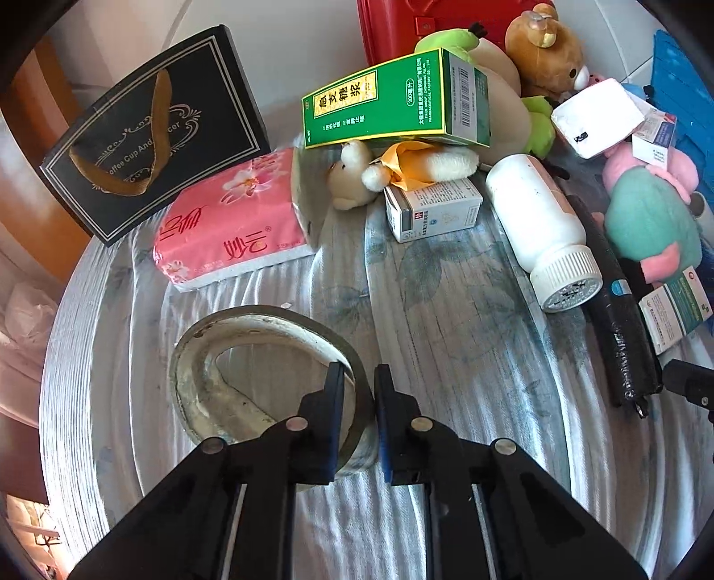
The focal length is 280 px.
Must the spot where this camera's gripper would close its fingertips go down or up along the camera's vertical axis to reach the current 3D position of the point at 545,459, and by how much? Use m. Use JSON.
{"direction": "down", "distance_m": 0.048}

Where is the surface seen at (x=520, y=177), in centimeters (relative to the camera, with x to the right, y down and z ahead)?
(10.4, -7.8, 13.7)

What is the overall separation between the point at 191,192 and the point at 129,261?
0.14 metres

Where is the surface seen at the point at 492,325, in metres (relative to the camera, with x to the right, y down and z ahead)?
(0.079, 0.014, 0.145)

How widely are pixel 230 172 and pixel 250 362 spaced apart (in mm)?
143

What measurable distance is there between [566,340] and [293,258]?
7.27 inches

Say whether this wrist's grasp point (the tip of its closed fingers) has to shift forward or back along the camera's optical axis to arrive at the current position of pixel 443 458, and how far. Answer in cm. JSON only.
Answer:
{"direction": "back", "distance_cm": 6.9}

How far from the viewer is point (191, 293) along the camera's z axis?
186mm

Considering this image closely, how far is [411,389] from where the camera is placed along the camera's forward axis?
0.442ft

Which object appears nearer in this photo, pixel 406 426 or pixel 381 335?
pixel 406 426

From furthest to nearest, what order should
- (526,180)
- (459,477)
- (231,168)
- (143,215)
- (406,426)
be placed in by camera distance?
(143,215) > (231,168) > (526,180) > (406,426) > (459,477)

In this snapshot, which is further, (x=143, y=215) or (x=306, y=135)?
(x=143, y=215)

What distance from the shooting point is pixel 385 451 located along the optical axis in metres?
0.07

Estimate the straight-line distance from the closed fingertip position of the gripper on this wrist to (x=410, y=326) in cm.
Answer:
4.3

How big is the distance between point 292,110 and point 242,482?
46.4 cm

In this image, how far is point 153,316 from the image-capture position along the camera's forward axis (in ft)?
0.59

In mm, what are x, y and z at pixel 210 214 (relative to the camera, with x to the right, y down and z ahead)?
(-94, -57, 154)

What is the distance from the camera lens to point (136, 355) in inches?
6.44

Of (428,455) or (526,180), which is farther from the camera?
(526,180)

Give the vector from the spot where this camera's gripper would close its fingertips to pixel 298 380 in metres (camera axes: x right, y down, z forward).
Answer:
(-0.031, 0.008, 0.013)

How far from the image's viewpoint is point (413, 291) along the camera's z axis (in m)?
0.16

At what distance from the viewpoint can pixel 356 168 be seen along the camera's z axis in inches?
6.71

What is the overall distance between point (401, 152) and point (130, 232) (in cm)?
34.6

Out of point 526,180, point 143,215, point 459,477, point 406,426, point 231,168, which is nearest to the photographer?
point 459,477

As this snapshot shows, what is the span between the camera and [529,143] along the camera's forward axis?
0.17 m

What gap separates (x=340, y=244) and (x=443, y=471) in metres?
0.15

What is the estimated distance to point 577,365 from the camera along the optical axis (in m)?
0.12
